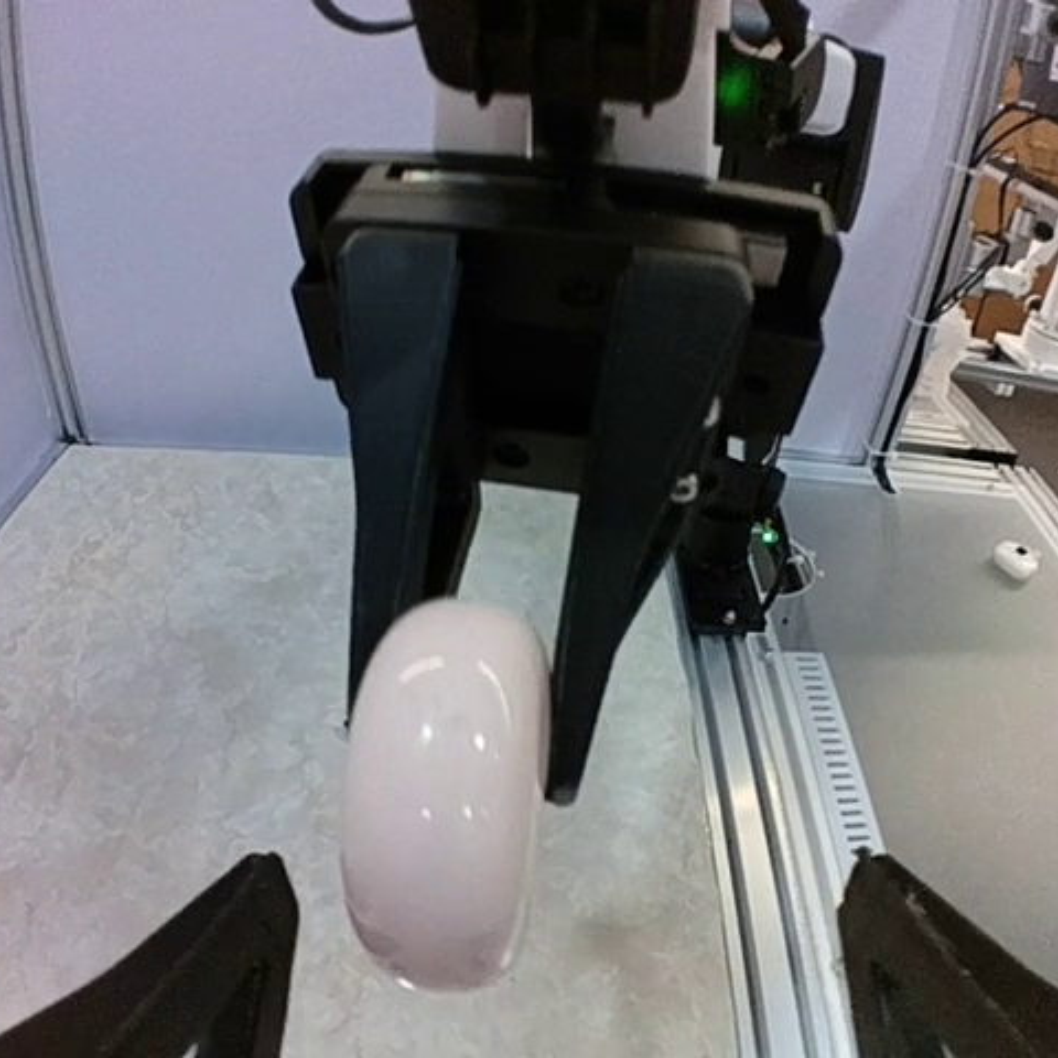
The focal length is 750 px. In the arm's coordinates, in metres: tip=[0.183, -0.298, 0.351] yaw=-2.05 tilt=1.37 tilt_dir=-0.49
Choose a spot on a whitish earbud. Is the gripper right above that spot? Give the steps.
Whitish earbud: at (446, 776)
Going straight down, the gripper lands: below the image
Error right in the image ≈ -0.015 m
Error up in the image ≈ -0.002 m
Image right, in the arm's axes = (cos(yaw), sin(yaw)) = (cos(-2.05), sin(-2.05)) = (-0.461, -0.887)
Image up, in the arm's axes = (-sin(yaw), cos(yaw)) = (0.887, -0.461)
Move = error right × image right + error up × image up = -0.015 × (-0.461, -0.887) + (-0.002) × (0.887, -0.461) = (0.005, 0.014) m
Target = tip + move = (0.183, -0.298) + (0.005, 0.014) = (0.188, -0.284) m
Length of the move = √(0.005² + 0.014²) = 0.015 m
Lined up (within 0.02 m)? 0.015 < 0.02, so yes
